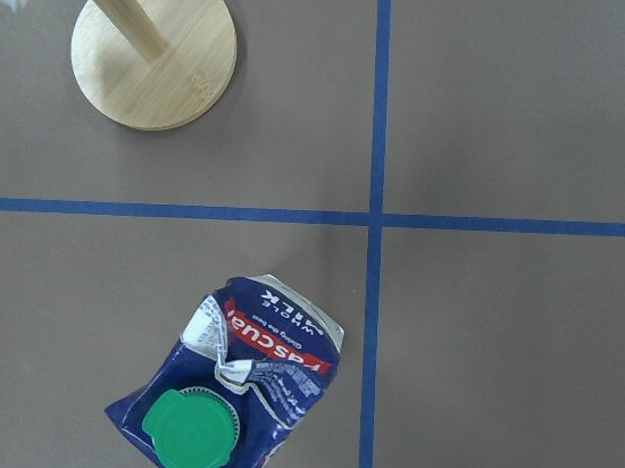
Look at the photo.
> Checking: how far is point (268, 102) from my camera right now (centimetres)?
The distance between the lens and point (268, 102) is 40.8 cm.
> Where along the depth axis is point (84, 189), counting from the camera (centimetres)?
Point (84, 189) has a depth from the camera of 41.0 cm.
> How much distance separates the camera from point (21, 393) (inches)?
Seen from the camera, point (21, 393) lies at a depth of 15.8 in.
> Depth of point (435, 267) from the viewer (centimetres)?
Relative to the camera, point (435, 267) sits at a depth of 39.3 cm.
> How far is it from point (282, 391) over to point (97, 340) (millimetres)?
A string stretched from point (282, 391) to point (97, 340) would measure 253 mm.
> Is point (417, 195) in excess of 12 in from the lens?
Yes
